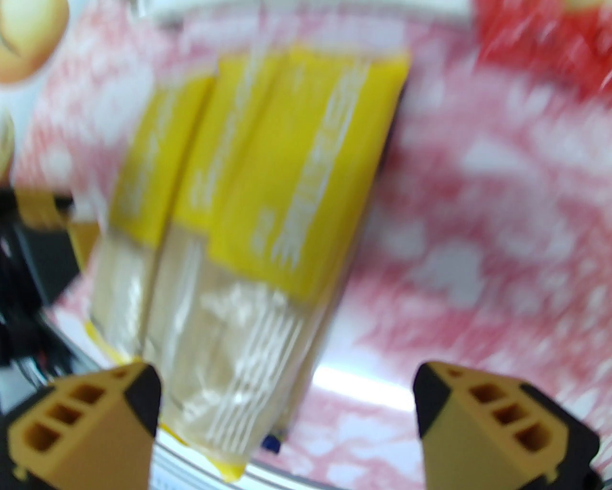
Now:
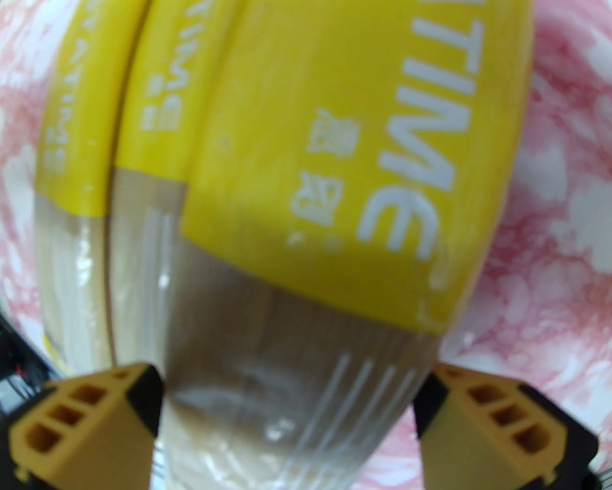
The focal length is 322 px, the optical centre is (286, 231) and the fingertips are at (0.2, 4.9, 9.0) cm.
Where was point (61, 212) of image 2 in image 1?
[128, 239]
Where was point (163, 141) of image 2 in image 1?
[200, 212]
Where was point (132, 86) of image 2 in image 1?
[185, 173]
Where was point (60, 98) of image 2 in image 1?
[136, 168]
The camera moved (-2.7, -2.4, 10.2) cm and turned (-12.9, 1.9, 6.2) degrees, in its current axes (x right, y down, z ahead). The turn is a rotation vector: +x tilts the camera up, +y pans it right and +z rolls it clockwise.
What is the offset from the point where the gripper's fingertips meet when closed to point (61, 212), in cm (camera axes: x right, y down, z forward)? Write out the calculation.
Match in image 1: (128, 239)
Lens distortion: too large to triangulate
Depth by eye ≈ 12.4 cm
Right of the camera ≈ -10.8 cm
Down from the camera ≈ -0.9 cm
Offset = (right, down, depth) - fingertips = (-10.8, -0.9, 12.4) - (0.2, 4.9, 9.0) = (-11.0, -5.8, 3.4) cm
Between the fingers? no
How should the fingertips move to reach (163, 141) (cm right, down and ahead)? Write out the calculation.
Match in image 1: (200, 212)
Lens distortion: too large to triangulate
Depth by eye ≈ 9.6 cm
Right of the camera ≈ -4.0 cm
Down from the camera ≈ -2.9 cm
Offset = (right, down, depth) - fingertips = (-4.0, -2.9, 9.6) - (0.2, 4.9, 9.0) = (-4.2, -7.8, 0.6) cm
Between the fingers? no
